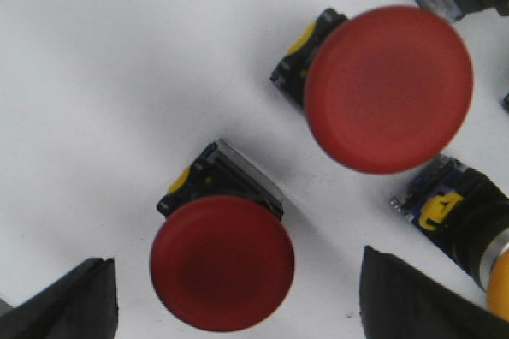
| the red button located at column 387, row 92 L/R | right |
